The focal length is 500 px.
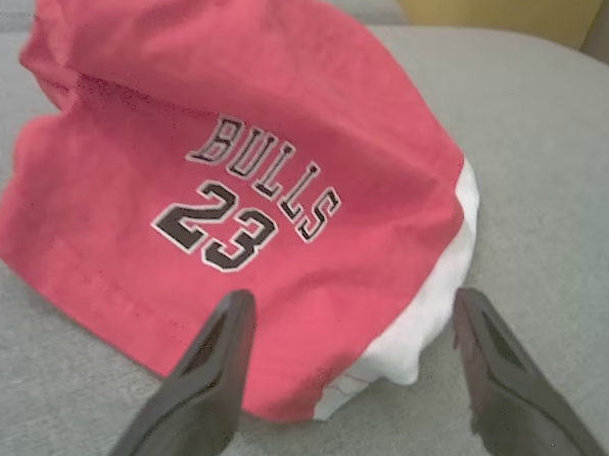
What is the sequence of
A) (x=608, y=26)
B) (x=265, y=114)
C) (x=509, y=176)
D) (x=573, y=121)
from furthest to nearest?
1. (x=608, y=26)
2. (x=573, y=121)
3. (x=509, y=176)
4. (x=265, y=114)

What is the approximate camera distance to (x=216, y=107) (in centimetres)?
18.2

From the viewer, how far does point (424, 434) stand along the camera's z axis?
15.6 centimetres

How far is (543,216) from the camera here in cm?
25.3

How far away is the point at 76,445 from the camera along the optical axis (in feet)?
0.446

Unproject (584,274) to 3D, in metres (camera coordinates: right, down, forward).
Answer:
(0.134, 0.022, 0.225)

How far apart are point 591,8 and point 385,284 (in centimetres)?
82.4

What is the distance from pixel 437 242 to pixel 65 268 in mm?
132

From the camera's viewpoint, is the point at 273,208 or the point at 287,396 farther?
the point at 273,208

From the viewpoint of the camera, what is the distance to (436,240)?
0.195m

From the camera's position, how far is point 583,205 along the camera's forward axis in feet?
0.884

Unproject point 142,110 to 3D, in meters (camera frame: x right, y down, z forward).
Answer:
(-0.059, -0.043, 0.194)

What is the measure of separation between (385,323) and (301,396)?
0.037 metres

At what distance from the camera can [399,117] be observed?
0.754ft

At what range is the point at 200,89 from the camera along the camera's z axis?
17.7 cm

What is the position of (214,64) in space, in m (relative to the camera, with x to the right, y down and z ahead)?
(-0.030, -0.055, 0.176)

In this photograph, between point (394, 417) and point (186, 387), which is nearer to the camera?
point (186, 387)

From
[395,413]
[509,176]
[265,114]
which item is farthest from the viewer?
[509,176]

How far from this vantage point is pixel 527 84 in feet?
1.342

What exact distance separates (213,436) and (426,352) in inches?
4.47

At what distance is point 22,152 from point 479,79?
335 millimetres

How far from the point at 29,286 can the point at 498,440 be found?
0.155 meters

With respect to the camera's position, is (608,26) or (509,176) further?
(608,26)
